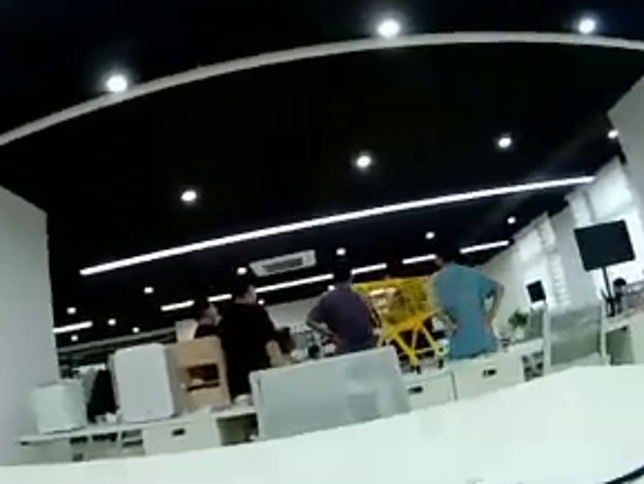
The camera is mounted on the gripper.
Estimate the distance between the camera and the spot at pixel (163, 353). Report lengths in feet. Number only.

7.5

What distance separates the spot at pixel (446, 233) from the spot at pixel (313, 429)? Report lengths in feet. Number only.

16.1

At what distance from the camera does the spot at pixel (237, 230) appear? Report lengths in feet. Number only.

17.1

